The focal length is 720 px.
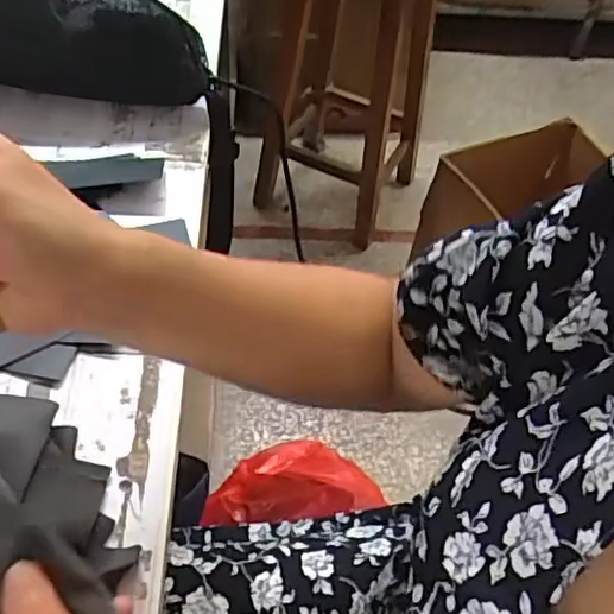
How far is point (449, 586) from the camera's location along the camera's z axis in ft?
1.082

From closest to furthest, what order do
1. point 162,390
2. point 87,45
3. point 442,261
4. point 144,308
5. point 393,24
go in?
point 144,308, point 442,261, point 162,390, point 87,45, point 393,24

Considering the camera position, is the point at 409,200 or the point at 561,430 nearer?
the point at 561,430

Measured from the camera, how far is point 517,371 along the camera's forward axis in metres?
0.355

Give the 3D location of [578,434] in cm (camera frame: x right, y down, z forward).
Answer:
(11.0, 5.1, 29.6)

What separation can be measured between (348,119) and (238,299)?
1432 mm

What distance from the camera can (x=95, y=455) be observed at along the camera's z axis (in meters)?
0.444

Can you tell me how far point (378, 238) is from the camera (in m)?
1.577

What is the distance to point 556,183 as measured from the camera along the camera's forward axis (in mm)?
1414

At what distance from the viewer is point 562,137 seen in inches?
53.82

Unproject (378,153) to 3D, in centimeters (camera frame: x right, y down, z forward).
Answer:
(14.4, -31.2, 147.2)

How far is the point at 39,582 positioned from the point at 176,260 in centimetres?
14.7

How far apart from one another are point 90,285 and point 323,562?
1.190 ft

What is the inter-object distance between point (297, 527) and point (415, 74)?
3.499ft

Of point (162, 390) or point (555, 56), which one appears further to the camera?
point (555, 56)

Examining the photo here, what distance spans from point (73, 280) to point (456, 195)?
1.240 metres

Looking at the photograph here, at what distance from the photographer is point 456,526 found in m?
0.336

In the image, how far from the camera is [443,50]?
1.933 meters

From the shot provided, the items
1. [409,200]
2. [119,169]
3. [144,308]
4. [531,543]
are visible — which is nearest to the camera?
[531,543]

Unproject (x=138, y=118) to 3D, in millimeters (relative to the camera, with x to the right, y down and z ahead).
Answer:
(-153, -171, 646)

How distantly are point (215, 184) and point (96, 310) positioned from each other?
0.366m

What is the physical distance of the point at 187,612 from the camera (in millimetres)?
523

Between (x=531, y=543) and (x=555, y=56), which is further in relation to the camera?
(x=555, y=56)
